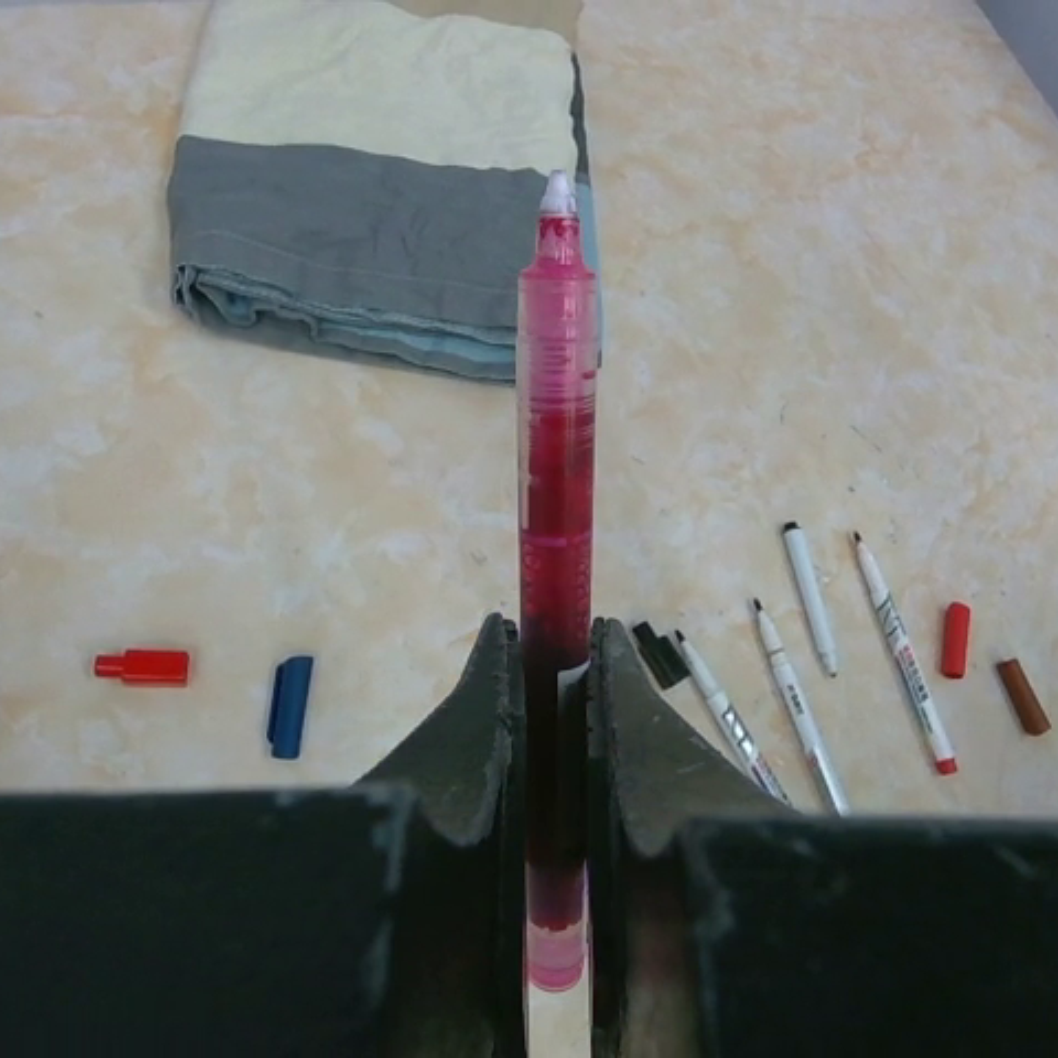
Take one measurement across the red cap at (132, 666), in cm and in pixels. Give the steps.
Physical size: about 3.4 cm
Opposite edges: (95, 664), (188, 669)
Size in the image = sqrt((188 - 95)^2 + (669 - 664)^2) = 93 px
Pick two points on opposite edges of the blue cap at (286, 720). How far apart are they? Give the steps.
Physical size: about 4.0 cm
Opposite edges: (280, 756), (297, 656)
Size in the image = sqrt((297 - 280)^2 + (756 - 656)^2) = 101 px
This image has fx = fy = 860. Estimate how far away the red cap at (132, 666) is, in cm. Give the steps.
Depth = focal length * physical size / size in the image = 860 * 3.4 / 93 = 31.4 cm
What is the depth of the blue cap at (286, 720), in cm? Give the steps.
Depth = focal length * physical size / size in the image = 860 * 4.0 / 101 = 34.1 cm
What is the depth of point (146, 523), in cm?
36.8
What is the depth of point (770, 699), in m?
0.43
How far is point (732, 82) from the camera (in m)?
0.60
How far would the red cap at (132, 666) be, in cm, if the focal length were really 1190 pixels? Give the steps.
Depth = focal length * physical size / size in the image = 1190 * 3.4 / 93 = 43.5 cm
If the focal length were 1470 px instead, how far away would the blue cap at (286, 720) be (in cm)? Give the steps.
Depth = focal length * physical size / size in the image = 1470 * 4.0 / 101 = 58.2 cm
